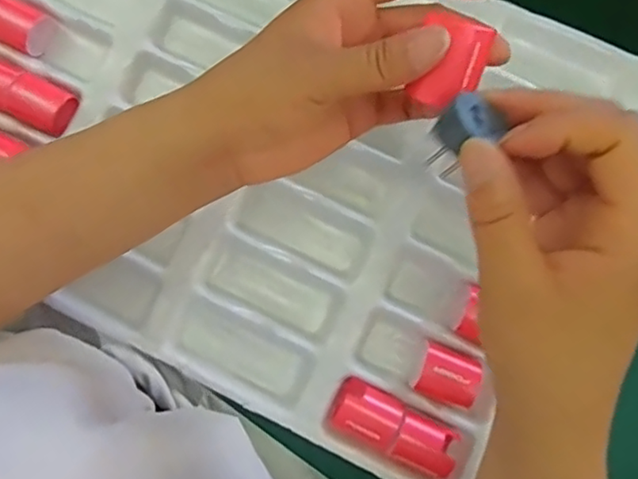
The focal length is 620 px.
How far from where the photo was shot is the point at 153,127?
0.940 feet

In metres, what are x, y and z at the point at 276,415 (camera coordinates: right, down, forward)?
(-0.027, 0.108, 0.399)

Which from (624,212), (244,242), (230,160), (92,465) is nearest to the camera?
(624,212)

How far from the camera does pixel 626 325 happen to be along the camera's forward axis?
0.233m

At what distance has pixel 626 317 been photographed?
0.758ft

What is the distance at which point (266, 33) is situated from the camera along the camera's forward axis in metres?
0.271

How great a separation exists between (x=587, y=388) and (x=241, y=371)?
230 millimetres

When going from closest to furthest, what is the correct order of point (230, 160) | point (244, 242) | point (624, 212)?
point (624, 212) → point (230, 160) → point (244, 242)

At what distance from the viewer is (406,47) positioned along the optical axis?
0.806ft

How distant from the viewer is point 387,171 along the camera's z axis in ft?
1.374

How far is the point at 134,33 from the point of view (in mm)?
417

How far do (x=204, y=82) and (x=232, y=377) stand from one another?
20.9cm

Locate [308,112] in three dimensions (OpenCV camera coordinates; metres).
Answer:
(-0.005, -0.056, 0.264)

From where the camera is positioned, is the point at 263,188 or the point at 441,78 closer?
the point at 441,78

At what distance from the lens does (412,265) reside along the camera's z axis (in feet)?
1.362

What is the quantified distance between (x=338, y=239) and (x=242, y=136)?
0.152 metres

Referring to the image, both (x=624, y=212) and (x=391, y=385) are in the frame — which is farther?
(x=391, y=385)

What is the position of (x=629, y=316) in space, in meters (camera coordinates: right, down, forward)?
(0.113, 0.027, 0.231)

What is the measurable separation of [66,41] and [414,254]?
11.30 inches

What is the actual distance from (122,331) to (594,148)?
11.96 inches

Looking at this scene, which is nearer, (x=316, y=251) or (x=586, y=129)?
(x=586, y=129)

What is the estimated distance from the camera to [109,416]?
27.1 centimetres
